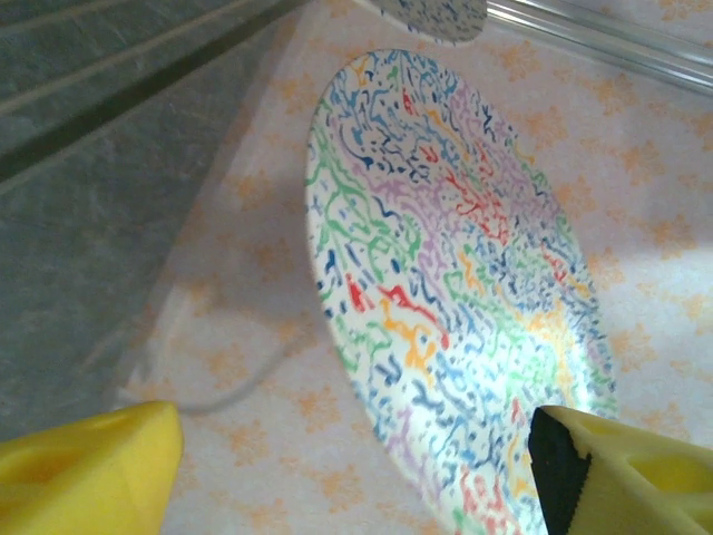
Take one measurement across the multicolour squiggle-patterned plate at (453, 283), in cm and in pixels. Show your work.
Actual span ≈ 18.9 cm
Edge pixels: (353, 61), (527, 454)
Span in pixels = √((527 - 353)² + (454 - 61)²) = 430 px
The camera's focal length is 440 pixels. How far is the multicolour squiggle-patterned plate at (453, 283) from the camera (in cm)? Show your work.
Depth = focal length × actual span / span in pixels = 440 × 18.9 / 430 = 19.3 cm
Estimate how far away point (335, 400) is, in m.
0.525
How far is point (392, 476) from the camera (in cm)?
51.1
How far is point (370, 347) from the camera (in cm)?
14.7
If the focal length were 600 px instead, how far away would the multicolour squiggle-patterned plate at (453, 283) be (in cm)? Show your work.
Depth = focal length × actual span / span in pixels = 600 × 18.9 / 430 = 26.4 cm
